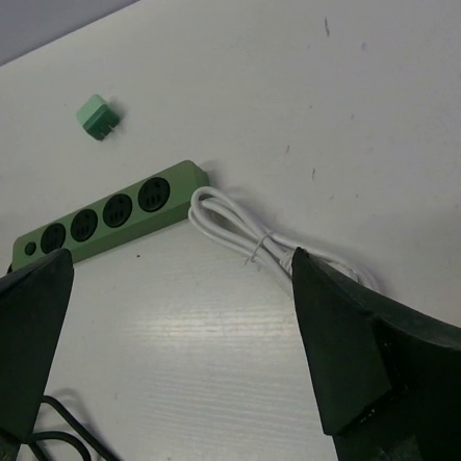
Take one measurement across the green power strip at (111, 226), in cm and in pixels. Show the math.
Physical span ≈ 5.2 cm
Opposite edges: (100, 201), (120, 245)
Span in the image = √((120 − 100)² + (245 − 201)²) = 48 px
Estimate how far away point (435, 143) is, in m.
0.317
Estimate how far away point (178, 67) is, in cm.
49.3
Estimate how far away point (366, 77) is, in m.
0.367
